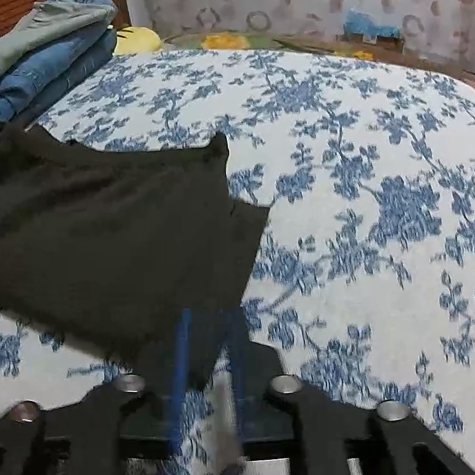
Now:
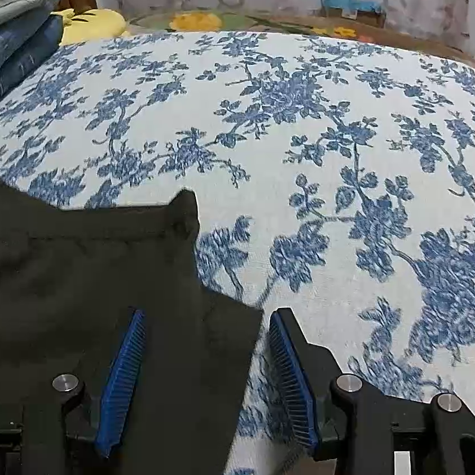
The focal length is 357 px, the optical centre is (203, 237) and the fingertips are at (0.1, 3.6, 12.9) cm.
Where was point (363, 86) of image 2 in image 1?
[354, 90]
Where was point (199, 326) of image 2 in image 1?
[227, 216]
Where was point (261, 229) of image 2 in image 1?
[271, 170]
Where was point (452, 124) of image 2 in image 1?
[421, 116]
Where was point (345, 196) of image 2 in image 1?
[329, 155]
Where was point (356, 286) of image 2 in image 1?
[332, 202]
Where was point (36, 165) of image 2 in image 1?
[108, 135]
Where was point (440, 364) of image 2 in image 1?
[392, 249]
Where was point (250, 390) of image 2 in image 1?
[260, 252]
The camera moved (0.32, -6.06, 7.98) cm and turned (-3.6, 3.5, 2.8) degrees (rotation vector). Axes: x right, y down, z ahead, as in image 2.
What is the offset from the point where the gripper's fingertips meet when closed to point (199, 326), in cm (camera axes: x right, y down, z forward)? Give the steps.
Same point in image 1: (227, 216)
Lens distortion: small
Without the rotation = (227, 216) rotated by (3.6, -3.5, -2.8) degrees = (204, 193)
Parallax in y = 193 - 326 = -133 px
Pixels from centre = 193 - 237 = -44 px
Depth = (focal length * move down - pixels from centre * move ahead) / parallax = (357 * (-6.06) - (-44) * 7.98) / (-133) = (-2163.42 - (-351.12)) / (-133) = -1812.3 / (-133) = 13.6 cm
Right of the camera = (x - centre x) * depth / focal length = (199 - 203) * 13.6 / 357 = -0.2 cm
Down from the camera = (y - centre y) * depth / focal length = (326 - 237) * 13.6 / 357 = 3.4 cm
From the fingertips = (right, down, depth) - fingertips = (-0.2, 3.4, 13.6) - (0.1, 3.6, 12.9) = (-0.3, -0.2, 0.7) cm
Between the fingers? maybe
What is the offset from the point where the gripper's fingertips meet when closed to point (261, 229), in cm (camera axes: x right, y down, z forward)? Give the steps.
Same point in image 1: (271, 170)
Lens distortion: small
Without the rotation = (271, 170) rotated by (3.6, -3.5, -2.8) degrees = (246, 144)
Parallax in y = 144 - 229 = -85 px
Pixels from centre = 144 - 237 = -93 px
Depth = (focal length * move down - pixels from centre * move ahead) / parallax = (357 * (-6.06) - (-93) * 7.98) / (-85) = (-2163.42 - (-742.14)) / (-85) = -1421.28 / (-85) = 16.7 cm
Right of the camera = (x - centre x) * depth / focal length = (261 - 203) * 16.7 / 357 = 2.7 cm
Down from the camera = (y - centre y) * depth / focal length = (229 - 237) * 16.7 / 357 = -0.4 cm
From the fingertips = (right, down, depth) - fingertips = (2.7, -0.4, 16.7) - (0.1, 3.6, 12.9) = (2.6, -4.0, 3.8) cm
Between the fingers? no
